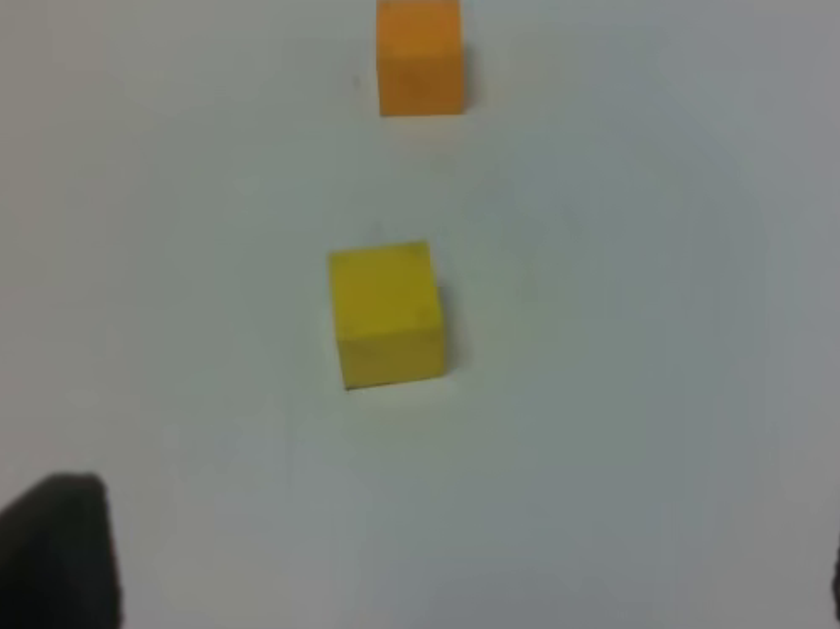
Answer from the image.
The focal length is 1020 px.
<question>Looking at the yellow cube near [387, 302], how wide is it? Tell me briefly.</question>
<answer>About 0.040 m, judging by the image.</answer>
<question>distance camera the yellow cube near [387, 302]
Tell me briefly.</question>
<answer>Roughly 0.385 m.</answer>
